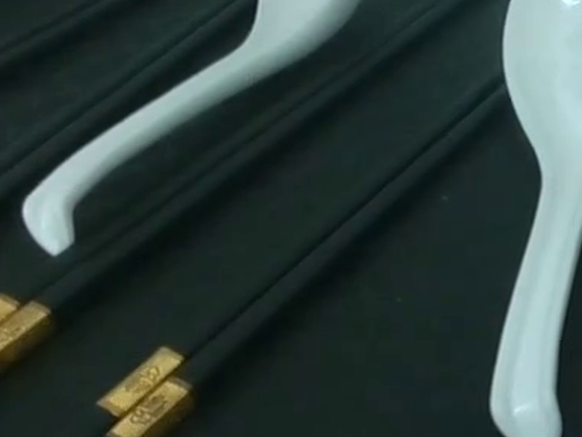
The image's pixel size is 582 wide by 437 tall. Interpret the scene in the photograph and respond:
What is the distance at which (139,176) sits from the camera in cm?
38.2

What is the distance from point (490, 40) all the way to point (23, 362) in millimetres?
175

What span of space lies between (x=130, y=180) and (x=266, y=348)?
7.6cm

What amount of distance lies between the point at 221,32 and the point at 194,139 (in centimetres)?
5.5

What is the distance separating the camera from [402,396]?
31.0 cm

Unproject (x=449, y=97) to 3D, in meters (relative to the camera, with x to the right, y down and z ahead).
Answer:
(0.046, -0.035, 0.401)

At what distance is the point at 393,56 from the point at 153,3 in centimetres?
8.3

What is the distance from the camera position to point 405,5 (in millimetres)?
442

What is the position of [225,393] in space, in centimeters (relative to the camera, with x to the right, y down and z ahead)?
(-1.5, 4.0, 31.8)

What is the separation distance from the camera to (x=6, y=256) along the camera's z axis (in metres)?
0.365

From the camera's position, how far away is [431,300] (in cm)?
33.5

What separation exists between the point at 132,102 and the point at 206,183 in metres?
0.047

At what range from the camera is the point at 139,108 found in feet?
1.332

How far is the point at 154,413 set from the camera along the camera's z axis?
30.8 centimetres

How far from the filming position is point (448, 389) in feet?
1.018

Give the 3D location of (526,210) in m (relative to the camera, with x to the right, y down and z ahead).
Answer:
(0.061, -0.002, 0.358)

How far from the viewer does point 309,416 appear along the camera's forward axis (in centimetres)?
30.9
